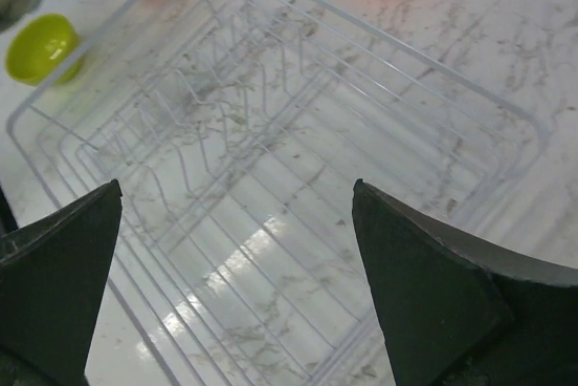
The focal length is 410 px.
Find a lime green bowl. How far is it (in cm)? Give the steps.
Location: (48, 39)
Edge pixels: (10, 77), (68, 19)
Size in the image = √((68 - 10)² + (77 - 19)²) = 82 px
Actual size ≈ 11.2 cm
Depth = focal length × actual size / size in the image = 410 × 11.2 / 82 = 56.0 cm
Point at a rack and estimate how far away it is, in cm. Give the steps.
Location: (237, 102)
Edge pixels: (127, 311), (368, 25)
Size in the image = √((368 - 127)² + (311 - 25)²) = 374 px
Actual size ≈ 41.5 cm
Depth = focal length × actual size / size in the image = 410 × 41.5 / 374 = 45.5 cm
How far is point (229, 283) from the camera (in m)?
0.410
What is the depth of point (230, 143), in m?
0.474
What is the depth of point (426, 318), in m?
0.092
